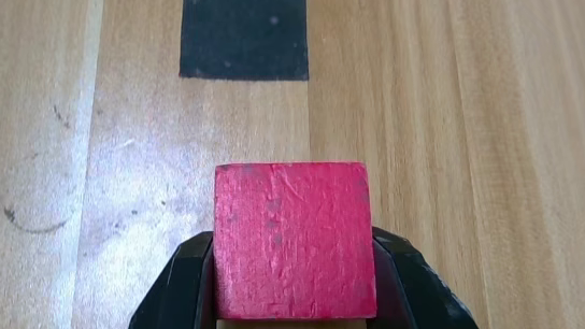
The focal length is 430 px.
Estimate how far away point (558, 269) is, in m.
0.140
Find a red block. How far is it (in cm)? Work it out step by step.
Position in the image: (294, 252)
Edge pixels: (214, 242), (371, 240)
Apparent size = √((371 − 214)² + (242 − 240)²) = 157 px
Physical size ≈ 3.9 cm
Distance from the camera = focal length × physical size / apparent size = 430 × 3.9 / 157 = 10.7 cm
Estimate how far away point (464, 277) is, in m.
0.139
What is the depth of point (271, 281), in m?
0.103
